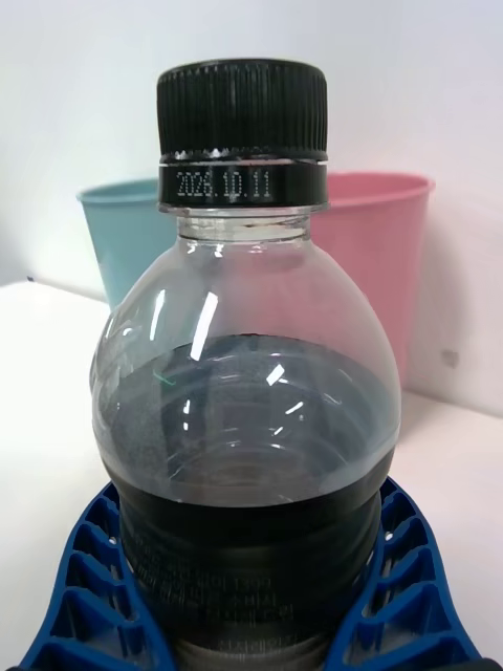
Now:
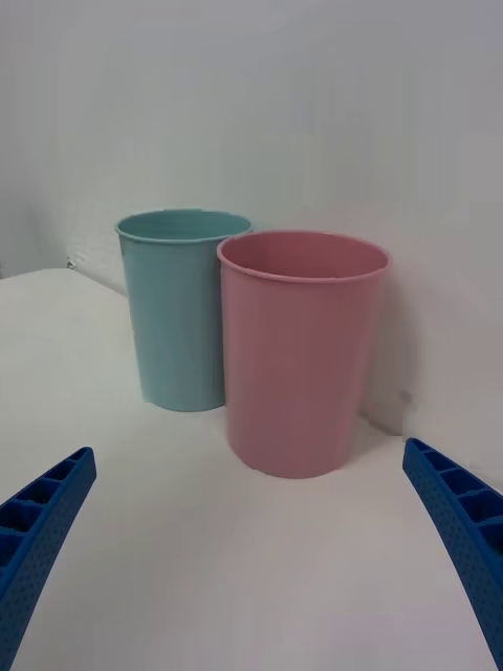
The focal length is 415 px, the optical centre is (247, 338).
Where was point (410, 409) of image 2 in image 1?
[458, 369]
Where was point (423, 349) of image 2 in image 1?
[469, 294]
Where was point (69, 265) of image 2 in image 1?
[29, 278]
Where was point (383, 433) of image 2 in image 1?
[429, 403]
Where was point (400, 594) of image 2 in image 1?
out of view
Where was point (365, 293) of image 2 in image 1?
[415, 216]
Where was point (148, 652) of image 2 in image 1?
out of view
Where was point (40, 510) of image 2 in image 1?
on the gripper
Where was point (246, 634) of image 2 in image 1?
out of view
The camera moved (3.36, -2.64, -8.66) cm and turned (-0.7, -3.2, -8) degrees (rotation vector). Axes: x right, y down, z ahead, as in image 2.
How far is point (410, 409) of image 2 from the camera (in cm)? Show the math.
Same point in image 1: (458, 369)
Lens distortion: small
Corrected for the turn = (458, 369) rotated by (0.7, 3.2, 8) degrees = (481, 396)
Parallax in x = 481 − 410 = 71 px
Pixels from centre = 481 − 247 = 234 px
Depth = (focal length × move right − pixels from centre × move ahead) / parallax = (415 × 3.36 − 234 × (-8.66)) / 71 = (1394.4 − (-2026.44)) / 71 = 3420.84 / 71 = 48.2 cm
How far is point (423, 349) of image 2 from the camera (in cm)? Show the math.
Same point in image 1: (469, 294)
Lens distortion: small
Corrected for the turn = (469, 294) rotated by (0.7, 3.2, 8) degrees = (504, 321)
Parallax in x = 504 − 423 = 81 px
Pixels from centre = 504 − 247 = 257 px
Depth = (focal length × move right − pixels from centre × move ahead) / parallax = (415 × 3.36 − 257 × (-8.66)) / 81 = (1394.4 − (-2225.62)) / 81 = 3620.02 / 81 = 44.7 cm
